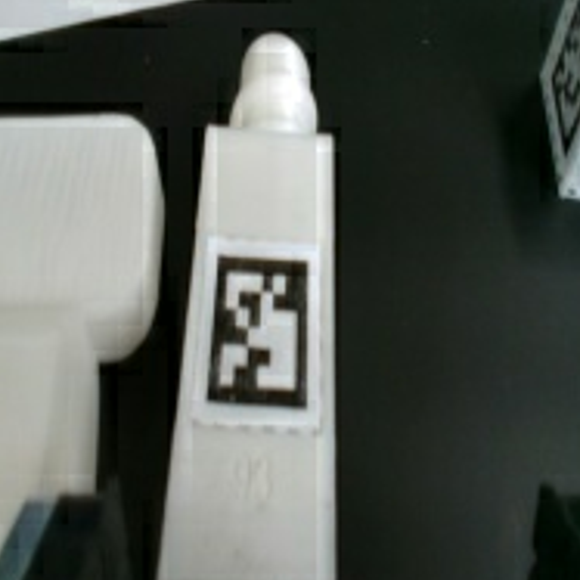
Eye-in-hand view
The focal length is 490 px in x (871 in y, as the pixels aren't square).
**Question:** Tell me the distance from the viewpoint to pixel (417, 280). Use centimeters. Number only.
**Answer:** 13.9

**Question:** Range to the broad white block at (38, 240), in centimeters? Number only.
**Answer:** 11.6

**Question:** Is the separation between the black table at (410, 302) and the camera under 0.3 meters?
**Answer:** yes

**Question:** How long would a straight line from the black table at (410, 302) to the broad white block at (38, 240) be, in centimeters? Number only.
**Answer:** 9.5

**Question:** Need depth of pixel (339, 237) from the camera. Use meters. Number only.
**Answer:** 0.143

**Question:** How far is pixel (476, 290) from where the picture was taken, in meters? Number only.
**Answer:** 0.138

